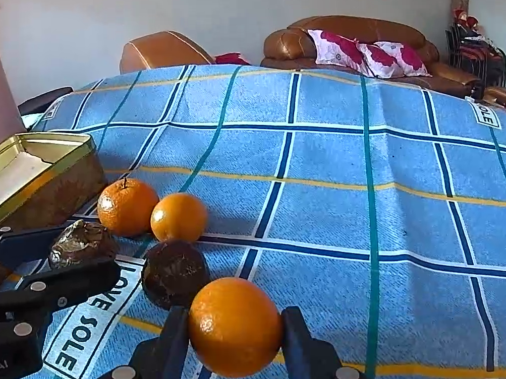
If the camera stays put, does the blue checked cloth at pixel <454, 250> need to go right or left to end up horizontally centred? left
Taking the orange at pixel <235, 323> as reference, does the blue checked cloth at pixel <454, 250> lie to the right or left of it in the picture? right
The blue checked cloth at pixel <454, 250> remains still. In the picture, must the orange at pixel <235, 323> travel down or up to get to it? up
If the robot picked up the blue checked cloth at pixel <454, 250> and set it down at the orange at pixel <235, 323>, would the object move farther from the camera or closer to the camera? closer
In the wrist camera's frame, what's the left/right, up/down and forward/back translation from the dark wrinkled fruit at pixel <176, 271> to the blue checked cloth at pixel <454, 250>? right: 18.5 cm, up: 0.8 cm and forward: 1.7 cm
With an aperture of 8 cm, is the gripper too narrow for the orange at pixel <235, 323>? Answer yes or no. no
